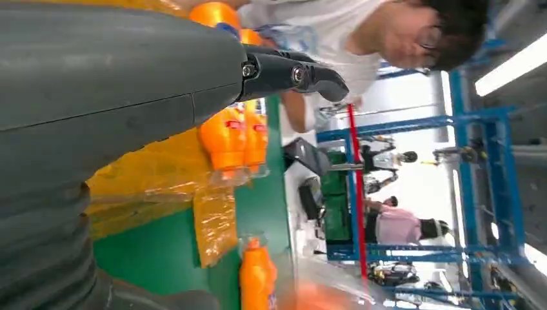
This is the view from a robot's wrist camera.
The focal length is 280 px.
(1) Depth of the surface at (412,223) from the viewer, in feet? Reply in plain English.
Solution: Close to 7.8 feet.
(2) Depth of the surface at (371,210) from the viewer, in feet? Reply in plain English.
Solution: Close to 8.7 feet.
(3) Depth of the surface at (416,241) from the viewer, in feet? Reply in plain English.
Solution: Close to 7.7 feet.
